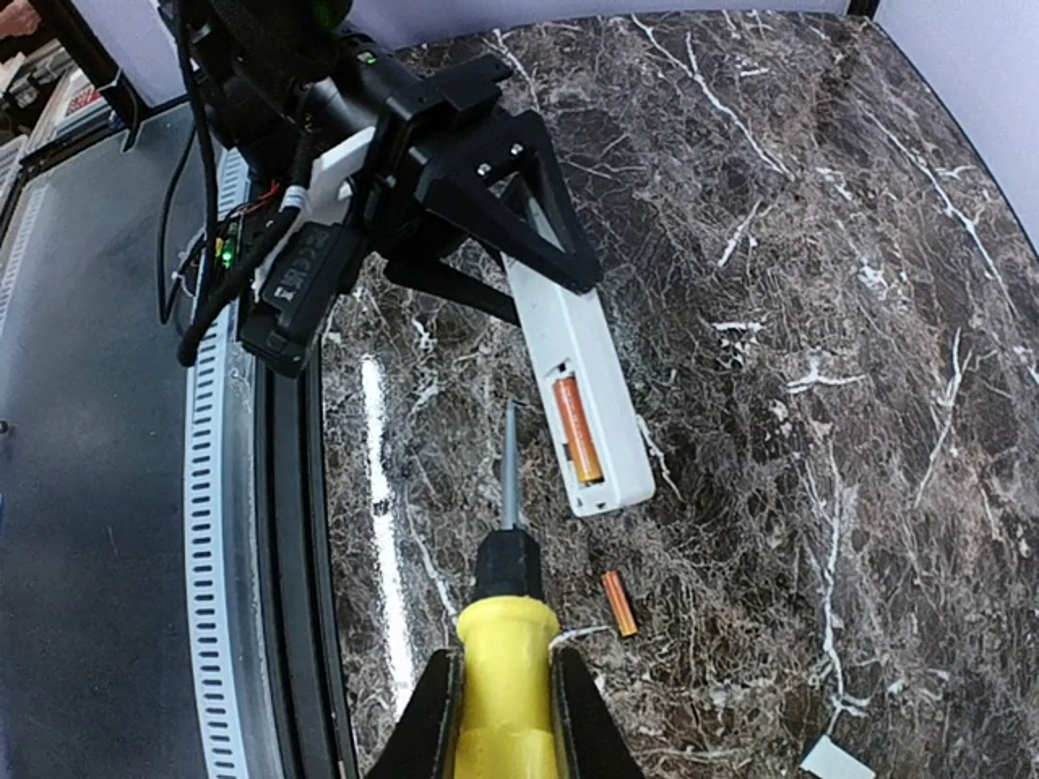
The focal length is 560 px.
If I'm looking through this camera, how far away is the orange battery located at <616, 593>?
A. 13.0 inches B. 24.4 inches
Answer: A.
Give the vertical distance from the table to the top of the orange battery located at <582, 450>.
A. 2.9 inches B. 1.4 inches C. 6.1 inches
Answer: C.
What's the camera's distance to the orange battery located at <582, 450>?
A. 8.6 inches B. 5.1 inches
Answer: A.
